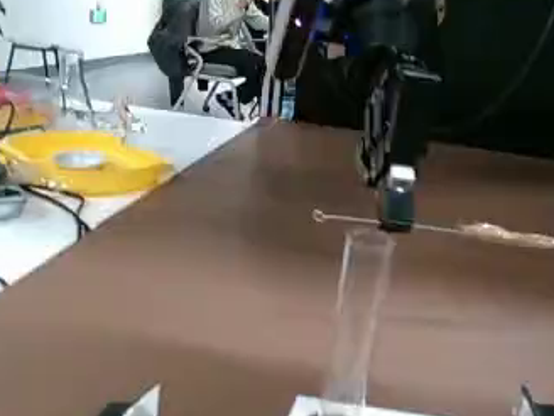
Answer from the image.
Out of the spot at (x=313, y=127) and the thin metal-stemmed brush at pixel (x=504, y=237), the one further from the camera is the spot at (x=313, y=127).
Between the spot at (x=254, y=154) and the spot at (x=254, y=198), the one closer to the camera is the spot at (x=254, y=198).
The spot at (x=137, y=154) lies at roughly 94.0 cm from the camera.
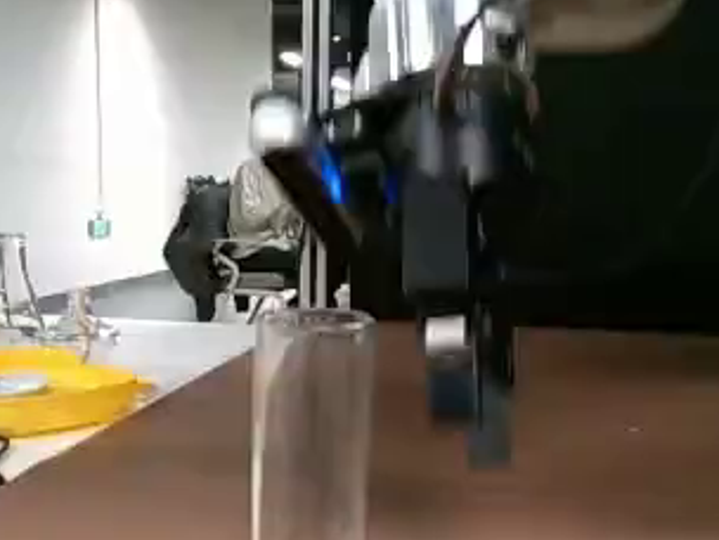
Out of the yellow container at pixel (x=17, y=384) and the spot at (x=514, y=536), the one further from the camera is the yellow container at pixel (x=17, y=384).
Between the spot at (x=504, y=159) and the spot at (x=587, y=474), the one closer to the camera is the spot at (x=504, y=159).
The spot at (x=443, y=140) lies at roughly 42.8 cm from the camera.
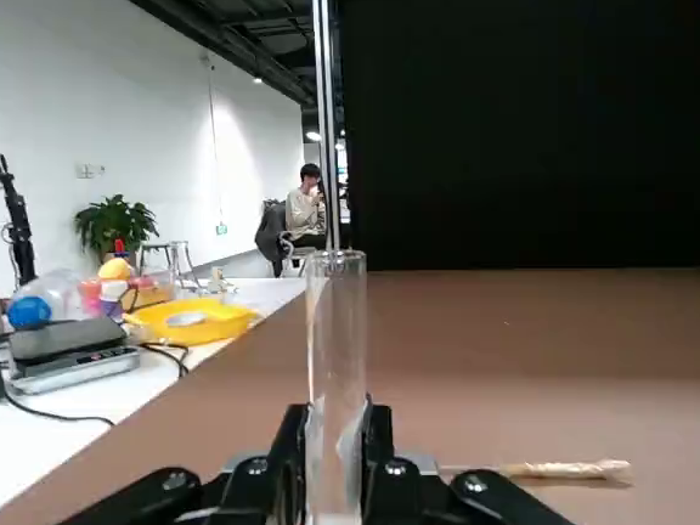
Out of the spot at (x=582, y=141) and the upright test tube at pixel (x=337, y=331), the one further from the camera is the spot at (x=582, y=141).
Between the spot at (x=523, y=100) and the spot at (x=275, y=359), the one closer to the camera is the spot at (x=275, y=359).
The spot at (x=666, y=52) lies at roughly 111.1 cm from the camera.
